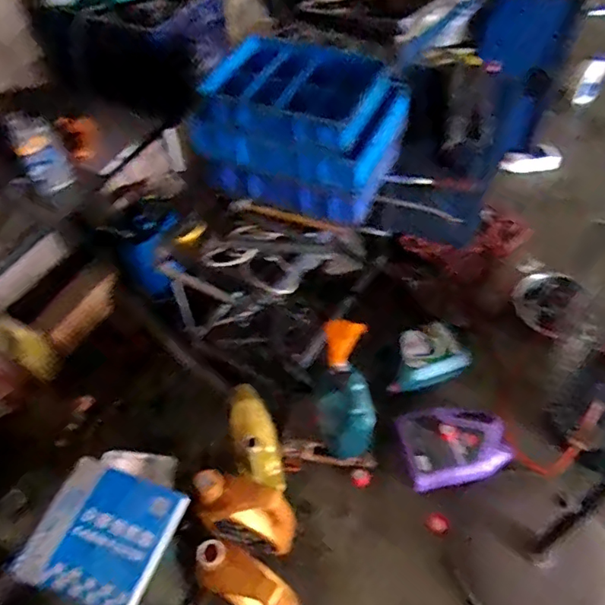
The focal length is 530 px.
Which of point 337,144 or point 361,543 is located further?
point 361,543

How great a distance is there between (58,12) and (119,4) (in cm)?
16.2

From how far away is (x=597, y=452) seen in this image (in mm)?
1251

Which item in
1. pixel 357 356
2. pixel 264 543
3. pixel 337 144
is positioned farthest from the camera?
pixel 357 356

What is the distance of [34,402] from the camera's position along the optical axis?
163.2cm

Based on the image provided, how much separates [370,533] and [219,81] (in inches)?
46.71

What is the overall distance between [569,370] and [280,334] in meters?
0.885

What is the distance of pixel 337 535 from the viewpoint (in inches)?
55.00

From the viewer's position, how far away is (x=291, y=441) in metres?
1.488

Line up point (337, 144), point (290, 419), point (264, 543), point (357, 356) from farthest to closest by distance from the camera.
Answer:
1. point (357, 356)
2. point (290, 419)
3. point (264, 543)
4. point (337, 144)

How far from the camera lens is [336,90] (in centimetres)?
118.9

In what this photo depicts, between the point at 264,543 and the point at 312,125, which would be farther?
the point at 264,543

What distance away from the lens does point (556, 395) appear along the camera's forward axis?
1.611m

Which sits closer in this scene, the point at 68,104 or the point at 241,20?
the point at 68,104

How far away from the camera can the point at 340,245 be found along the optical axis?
177.3 cm

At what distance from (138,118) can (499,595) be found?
1605 millimetres

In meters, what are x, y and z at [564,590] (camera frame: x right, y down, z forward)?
(0.602, 0.663, 1.214)

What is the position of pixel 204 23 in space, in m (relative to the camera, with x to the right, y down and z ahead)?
(-0.273, -0.779, 1.473)

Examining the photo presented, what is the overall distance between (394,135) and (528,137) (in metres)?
1.167

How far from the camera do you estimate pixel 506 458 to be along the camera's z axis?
1421 millimetres

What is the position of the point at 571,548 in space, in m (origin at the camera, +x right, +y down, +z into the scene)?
(0.629, 0.574, 1.232)

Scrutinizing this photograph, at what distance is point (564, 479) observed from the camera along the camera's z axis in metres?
1.285

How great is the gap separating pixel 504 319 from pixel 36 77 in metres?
1.652
